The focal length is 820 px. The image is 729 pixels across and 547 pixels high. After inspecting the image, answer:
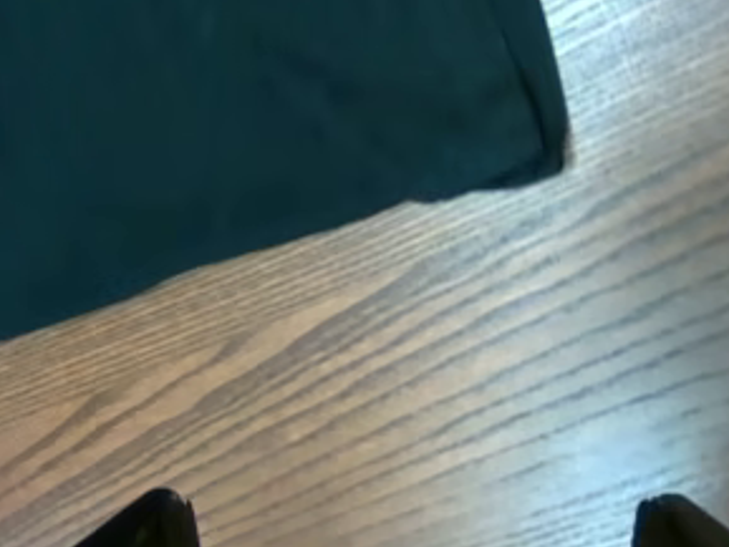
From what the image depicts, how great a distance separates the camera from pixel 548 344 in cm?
28.8

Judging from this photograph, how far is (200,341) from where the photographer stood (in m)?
0.33

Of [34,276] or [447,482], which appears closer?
[447,482]

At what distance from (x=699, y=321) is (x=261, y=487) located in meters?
0.19

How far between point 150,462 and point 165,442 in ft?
0.04

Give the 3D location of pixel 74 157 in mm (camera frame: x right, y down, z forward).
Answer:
(-113, -46, 325)

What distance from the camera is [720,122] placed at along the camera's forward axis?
25.0cm

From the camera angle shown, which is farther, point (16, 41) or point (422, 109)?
point (16, 41)

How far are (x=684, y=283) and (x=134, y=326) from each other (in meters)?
0.21

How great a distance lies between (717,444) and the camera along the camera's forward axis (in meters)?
0.28

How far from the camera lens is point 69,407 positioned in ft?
1.20

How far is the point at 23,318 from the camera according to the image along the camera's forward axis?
35.5 centimetres

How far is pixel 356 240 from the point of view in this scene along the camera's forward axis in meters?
0.30

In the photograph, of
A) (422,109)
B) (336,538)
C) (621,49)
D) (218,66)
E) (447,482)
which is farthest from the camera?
(336,538)

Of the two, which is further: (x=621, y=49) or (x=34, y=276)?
(x=34, y=276)

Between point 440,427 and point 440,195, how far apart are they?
9.0cm

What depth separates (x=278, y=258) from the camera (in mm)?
313

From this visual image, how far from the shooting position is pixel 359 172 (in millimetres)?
289

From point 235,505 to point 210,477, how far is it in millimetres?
16

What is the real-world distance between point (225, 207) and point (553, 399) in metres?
0.14

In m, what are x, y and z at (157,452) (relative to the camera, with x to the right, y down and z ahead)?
(-0.087, 0.076, 0.357)

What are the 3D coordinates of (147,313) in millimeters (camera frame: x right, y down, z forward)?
(-88, 16, 339)

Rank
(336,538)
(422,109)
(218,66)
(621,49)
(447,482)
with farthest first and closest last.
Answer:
(336,538), (447,482), (218,66), (422,109), (621,49)
